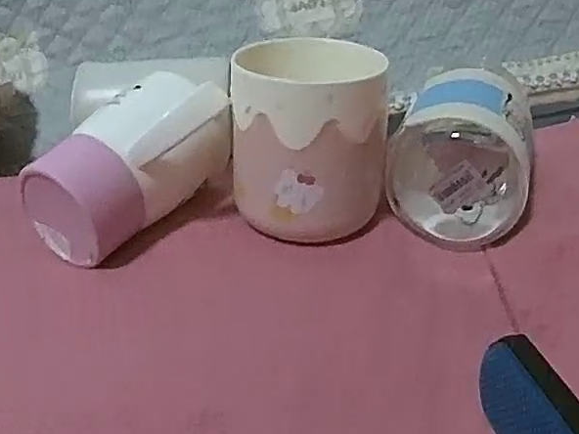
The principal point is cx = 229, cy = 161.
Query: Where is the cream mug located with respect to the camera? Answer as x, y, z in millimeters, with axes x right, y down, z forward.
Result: (37, -28, 278)
